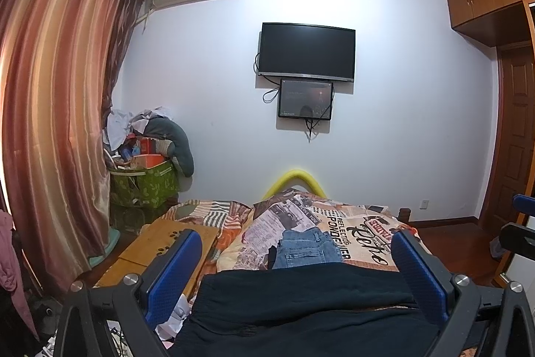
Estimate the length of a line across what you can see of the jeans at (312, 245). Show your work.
True size ≈ 18.9 cm
Edges: (276, 249), (334, 244)
Apparent size = √((334 − 276)² + (249 − 244)²) = 58 px
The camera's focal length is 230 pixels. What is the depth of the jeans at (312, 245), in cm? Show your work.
Distance from the camera = focal length × true size ÷ apparent size = 230 × 18.9 ÷ 58 = 74.9 cm
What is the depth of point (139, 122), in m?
1.47
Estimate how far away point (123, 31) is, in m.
1.27
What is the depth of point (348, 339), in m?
0.35
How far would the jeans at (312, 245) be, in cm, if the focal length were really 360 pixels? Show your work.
Distance from the camera = focal length × true size ÷ apparent size = 360 × 18.9 ÷ 58 = 117.3 cm
